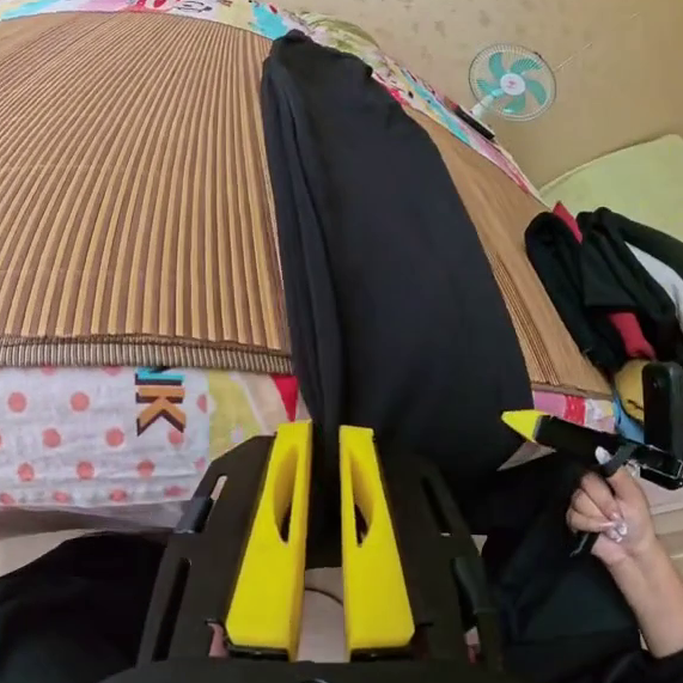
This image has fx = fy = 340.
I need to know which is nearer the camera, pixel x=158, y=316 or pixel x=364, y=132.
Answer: Pixel x=158, y=316
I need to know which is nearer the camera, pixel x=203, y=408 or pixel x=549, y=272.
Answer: Pixel x=203, y=408
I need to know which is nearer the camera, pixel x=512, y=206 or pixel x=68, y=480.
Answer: Pixel x=68, y=480
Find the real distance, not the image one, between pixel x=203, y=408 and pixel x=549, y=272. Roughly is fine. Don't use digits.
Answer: Sixty-eight centimetres
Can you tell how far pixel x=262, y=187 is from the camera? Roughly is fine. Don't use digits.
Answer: Twenty-seven centimetres
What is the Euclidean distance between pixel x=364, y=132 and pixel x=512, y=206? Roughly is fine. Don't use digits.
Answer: Sixty centimetres
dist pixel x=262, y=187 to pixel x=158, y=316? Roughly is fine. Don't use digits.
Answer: Sixteen centimetres
